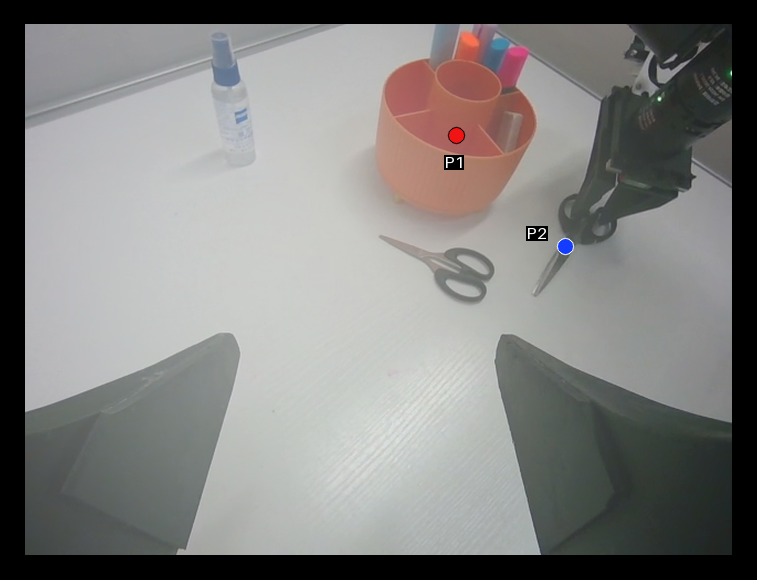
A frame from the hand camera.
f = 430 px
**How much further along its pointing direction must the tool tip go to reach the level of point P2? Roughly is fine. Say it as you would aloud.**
Twenty-four centimetres.

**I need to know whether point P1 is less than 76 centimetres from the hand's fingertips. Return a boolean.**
True

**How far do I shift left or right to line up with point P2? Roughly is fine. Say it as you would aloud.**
Twenty centimetres to the right.

